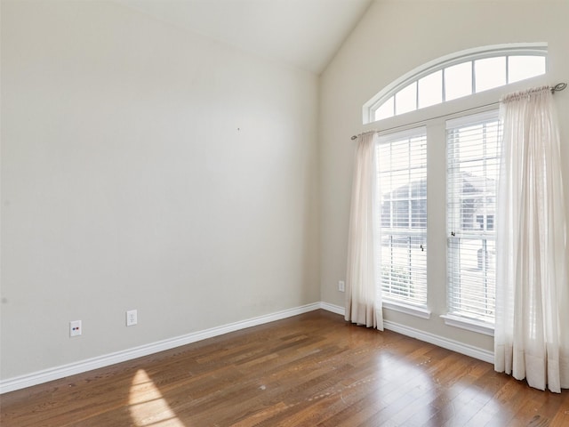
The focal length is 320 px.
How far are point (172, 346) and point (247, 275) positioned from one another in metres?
1.02

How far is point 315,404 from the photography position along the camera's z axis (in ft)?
6.97

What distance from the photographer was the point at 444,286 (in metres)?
3.04

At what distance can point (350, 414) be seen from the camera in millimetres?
2006

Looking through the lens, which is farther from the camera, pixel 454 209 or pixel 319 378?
pixel 454 209

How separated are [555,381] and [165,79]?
12.8 feet

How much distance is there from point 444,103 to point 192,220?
8.67ft

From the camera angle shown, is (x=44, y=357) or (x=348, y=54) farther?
(x=348, y=54)

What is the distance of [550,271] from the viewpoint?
2.31 m

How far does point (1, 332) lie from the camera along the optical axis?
90.1 inches

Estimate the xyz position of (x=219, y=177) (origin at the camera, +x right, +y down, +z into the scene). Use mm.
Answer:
(-682, -376, 3367)

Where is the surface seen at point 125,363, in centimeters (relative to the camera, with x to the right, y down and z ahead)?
(-134, 127, 273)

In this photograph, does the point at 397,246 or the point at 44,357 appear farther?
the point at 397,246

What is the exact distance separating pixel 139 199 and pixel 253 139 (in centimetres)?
142

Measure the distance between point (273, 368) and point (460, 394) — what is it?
1.37 m

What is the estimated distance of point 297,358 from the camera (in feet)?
9.24

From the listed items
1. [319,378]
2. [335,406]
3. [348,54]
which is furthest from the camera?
[348,54]

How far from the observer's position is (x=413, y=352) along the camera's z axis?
290 cm

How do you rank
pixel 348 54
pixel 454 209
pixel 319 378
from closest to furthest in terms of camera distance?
1. pixel 319 378
2. pixel 454 209
3. pixel 348 54

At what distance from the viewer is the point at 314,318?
3869 millimetres

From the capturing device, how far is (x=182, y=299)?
10.3 ft

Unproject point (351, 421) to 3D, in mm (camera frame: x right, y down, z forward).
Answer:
(405, 1252, 1945)

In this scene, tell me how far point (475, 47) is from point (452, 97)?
42 cm
